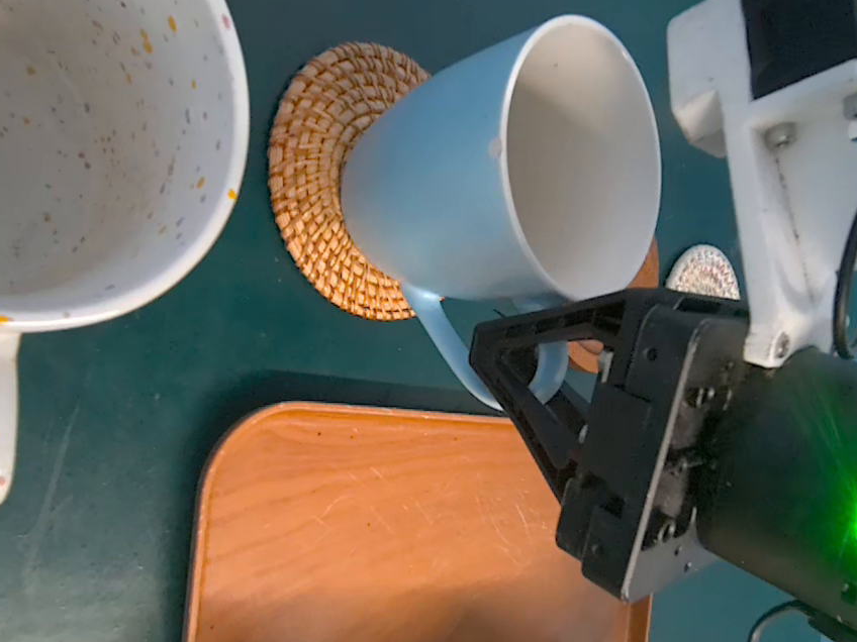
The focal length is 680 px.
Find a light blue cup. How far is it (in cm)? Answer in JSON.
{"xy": [503, 179], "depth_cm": 19.0}
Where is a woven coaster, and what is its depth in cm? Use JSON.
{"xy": [355, 82], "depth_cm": 27.3}
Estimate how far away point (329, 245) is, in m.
0.27
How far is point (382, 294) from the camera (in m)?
0.29
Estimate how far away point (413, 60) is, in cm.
29.2
